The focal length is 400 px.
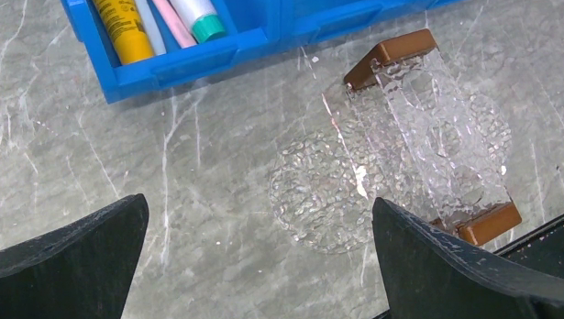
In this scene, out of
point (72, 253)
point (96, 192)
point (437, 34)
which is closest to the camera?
point (72, 253)

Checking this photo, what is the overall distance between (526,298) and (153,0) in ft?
1.260

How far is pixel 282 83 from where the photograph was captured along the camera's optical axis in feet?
1.297

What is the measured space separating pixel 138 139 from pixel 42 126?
0.078 m

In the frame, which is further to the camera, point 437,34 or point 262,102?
point 437,34

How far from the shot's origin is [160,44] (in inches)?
14.09

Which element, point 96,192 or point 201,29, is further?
point 201,29

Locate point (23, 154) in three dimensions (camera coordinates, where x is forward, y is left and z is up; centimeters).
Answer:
(31.8, 21.2, 0.4)

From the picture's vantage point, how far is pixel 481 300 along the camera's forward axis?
72 mm

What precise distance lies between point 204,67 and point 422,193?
250mm

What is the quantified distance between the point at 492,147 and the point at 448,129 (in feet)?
0.415

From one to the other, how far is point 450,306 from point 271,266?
0.279 meters

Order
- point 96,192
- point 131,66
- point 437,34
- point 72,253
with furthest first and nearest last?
point 437,34, point 96,192, point 131,66, point 72,253

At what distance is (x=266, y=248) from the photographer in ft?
1.164

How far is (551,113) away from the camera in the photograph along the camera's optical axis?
0.485 meters

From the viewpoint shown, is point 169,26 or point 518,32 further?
point 518,32

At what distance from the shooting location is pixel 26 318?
7.7 cm

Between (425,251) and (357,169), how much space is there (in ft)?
0.987

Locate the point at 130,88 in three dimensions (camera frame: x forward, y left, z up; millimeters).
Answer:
(310, 120, 56)

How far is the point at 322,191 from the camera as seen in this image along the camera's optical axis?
15.01 inches

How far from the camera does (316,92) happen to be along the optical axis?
0.404 meters

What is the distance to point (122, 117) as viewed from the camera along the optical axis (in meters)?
0.346

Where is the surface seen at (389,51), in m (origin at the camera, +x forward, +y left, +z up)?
(0.344, -0.093, 0.093)
